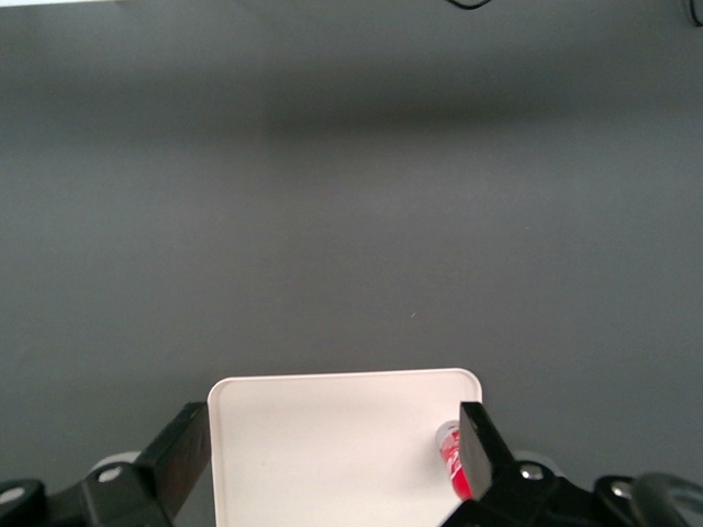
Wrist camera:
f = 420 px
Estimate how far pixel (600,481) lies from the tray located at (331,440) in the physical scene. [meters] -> ~0.540 meters
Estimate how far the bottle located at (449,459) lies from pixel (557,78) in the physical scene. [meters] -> ~0.525 meters
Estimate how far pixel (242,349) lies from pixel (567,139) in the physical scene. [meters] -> ~0.535 meters
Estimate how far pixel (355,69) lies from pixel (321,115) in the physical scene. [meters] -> ~0.078 meters
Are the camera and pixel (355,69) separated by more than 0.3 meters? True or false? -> True.
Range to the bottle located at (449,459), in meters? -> Somewhere near 0.522 meters.
